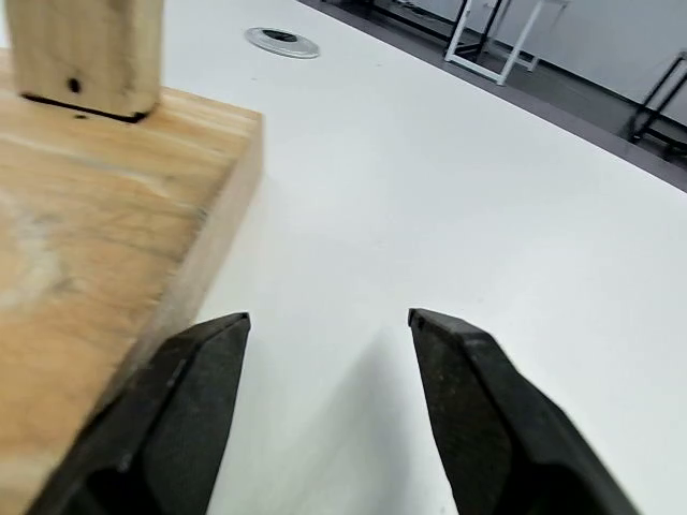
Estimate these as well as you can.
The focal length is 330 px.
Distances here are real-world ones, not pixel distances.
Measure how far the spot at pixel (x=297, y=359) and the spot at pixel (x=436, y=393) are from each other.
approximately 5.2 cm
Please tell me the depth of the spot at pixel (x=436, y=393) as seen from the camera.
approximately 8.1 cm
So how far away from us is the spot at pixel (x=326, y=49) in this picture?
approximately 32.8 cm
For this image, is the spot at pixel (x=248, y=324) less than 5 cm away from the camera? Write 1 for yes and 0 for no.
0
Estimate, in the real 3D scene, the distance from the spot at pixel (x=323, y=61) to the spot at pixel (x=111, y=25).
approximately 23.9 cm
